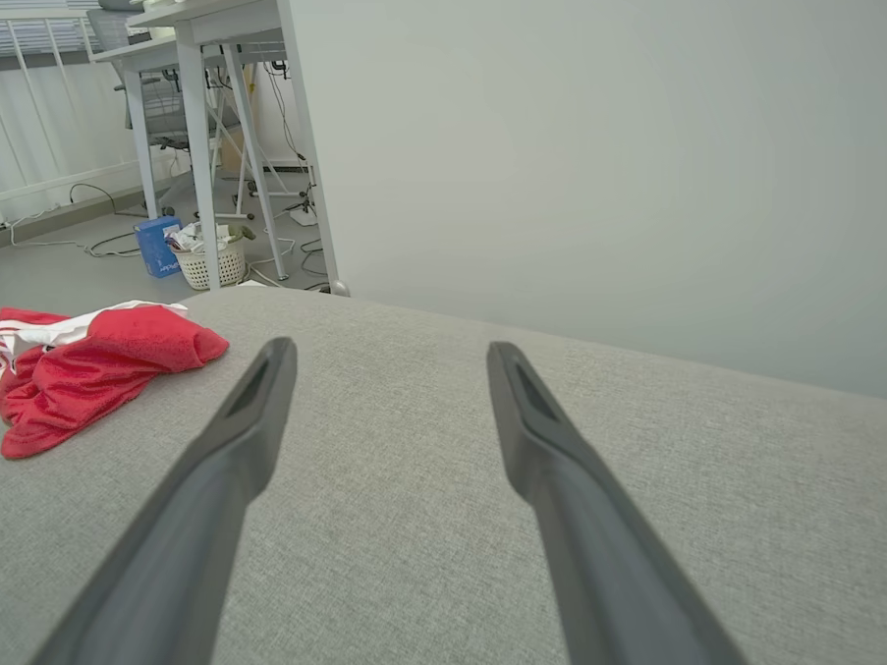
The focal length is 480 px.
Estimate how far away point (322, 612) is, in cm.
22.3
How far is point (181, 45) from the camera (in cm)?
110.2
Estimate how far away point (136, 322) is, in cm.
38.8
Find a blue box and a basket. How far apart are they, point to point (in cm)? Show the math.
Blue box: at (154, 229), depth ≈ 172.4 cm
Basket: at (233, 253), depth ≈ 160.3 cm
Difference across the image ≈ 33.3 cm
Depth difference = 172.4 - 160.3 = 12.1 cm
Distance = sqrt(difference across the image^2 + depth difference^2) = sqrt(33.3^2 + 12.1^2) = 35.4 cm
